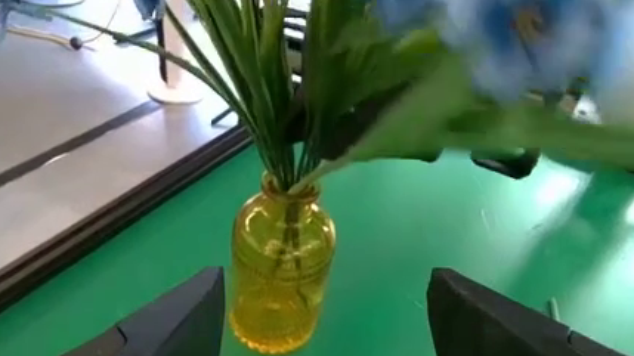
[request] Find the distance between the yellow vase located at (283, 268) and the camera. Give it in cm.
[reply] approximately 27.7 cm
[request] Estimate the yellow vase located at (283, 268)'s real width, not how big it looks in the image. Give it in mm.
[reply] approximately 62 mm
